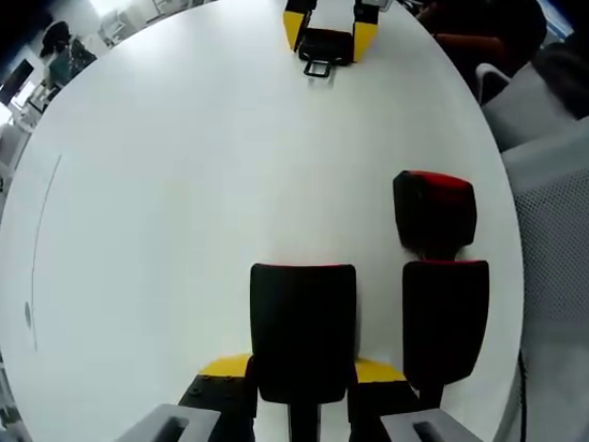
Prompt: What's the distance from my viewpoint to the surface at (244, 209), in centimetres?
Response: 14.3

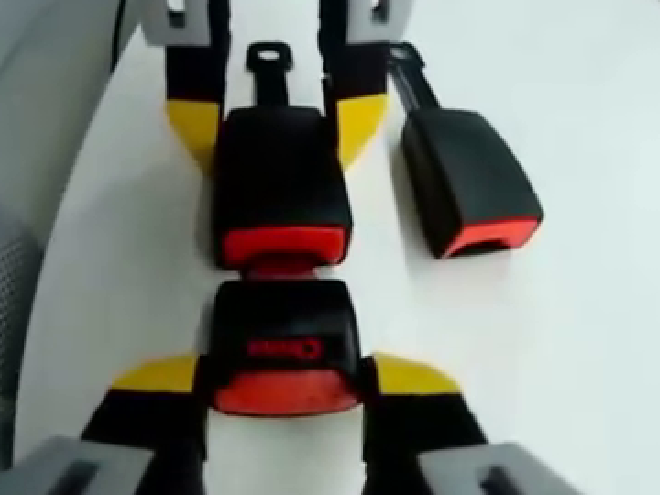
Prompt: What's the distance from my viewpoint to the surface at (367, 46), in centimetres?
Response: 12.3

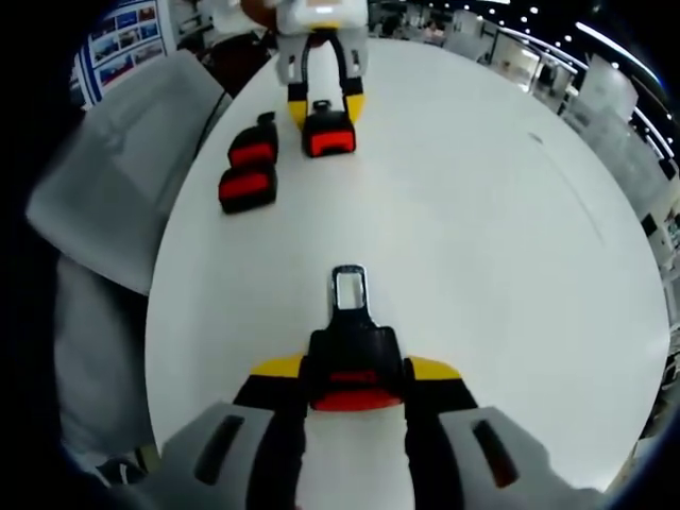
Prompt: What's the distance from my viewpoint to the surface at (367, 259), in centimetres?
Response: 16.0

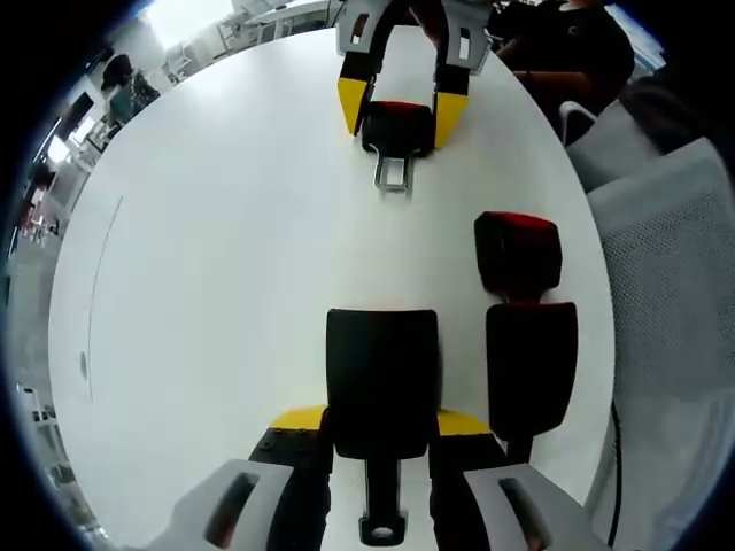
Prompt: What's the distance from my viewpoint to the surface at (556, 442), in centimetres?
Response: 11.3

